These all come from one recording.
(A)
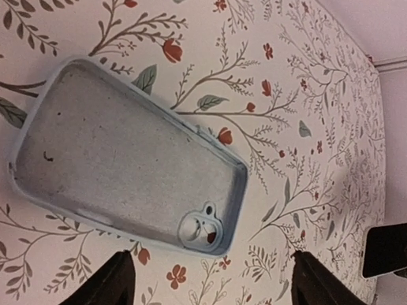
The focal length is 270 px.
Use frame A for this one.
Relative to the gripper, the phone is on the right.
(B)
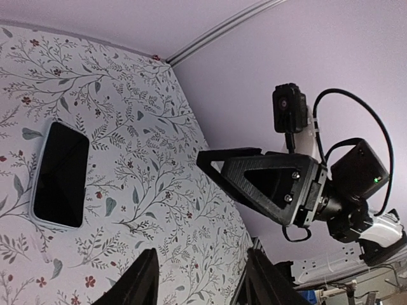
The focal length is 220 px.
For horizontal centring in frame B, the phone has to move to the right.
